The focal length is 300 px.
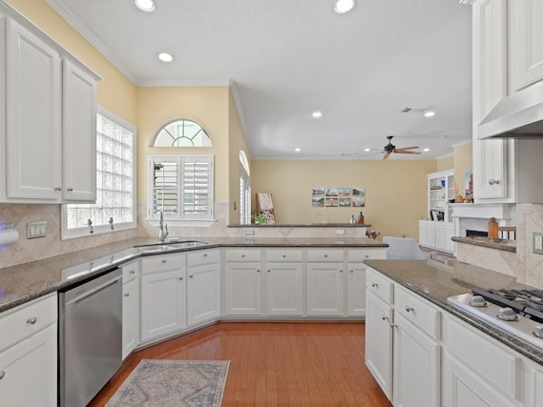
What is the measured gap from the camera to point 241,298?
10.9 feet

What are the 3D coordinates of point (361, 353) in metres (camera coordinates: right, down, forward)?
(0.80, 1.35, 2.71)

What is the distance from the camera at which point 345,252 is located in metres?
3.36

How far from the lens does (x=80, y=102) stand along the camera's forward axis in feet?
6.93

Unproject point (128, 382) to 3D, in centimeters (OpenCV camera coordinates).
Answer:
(-106, 132, 213)

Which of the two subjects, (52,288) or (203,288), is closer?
(52,288)

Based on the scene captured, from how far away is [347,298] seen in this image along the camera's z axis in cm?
336

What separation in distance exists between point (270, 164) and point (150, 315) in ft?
24.2

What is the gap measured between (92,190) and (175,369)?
157 cm

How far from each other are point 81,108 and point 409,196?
940cm

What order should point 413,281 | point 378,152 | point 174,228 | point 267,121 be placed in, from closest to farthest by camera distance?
point 413,281 < point 174,228 < point 267,121 < point 378,152

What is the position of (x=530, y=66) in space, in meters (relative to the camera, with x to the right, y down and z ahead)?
(1.10, -0.58, 1.31)

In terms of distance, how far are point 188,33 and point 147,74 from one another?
1.09 m

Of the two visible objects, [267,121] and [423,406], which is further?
[267,121]

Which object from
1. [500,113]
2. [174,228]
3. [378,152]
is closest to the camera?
[500,113]

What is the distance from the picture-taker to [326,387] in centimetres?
218

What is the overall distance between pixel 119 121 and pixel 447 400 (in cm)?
356

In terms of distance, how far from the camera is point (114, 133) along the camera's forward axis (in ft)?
10.5

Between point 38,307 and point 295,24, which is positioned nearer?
point 38,307

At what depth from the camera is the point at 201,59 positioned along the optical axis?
3.14 metres

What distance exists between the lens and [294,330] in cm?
318

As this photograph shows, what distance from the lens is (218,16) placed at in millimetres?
2440

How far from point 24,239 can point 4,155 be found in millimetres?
745
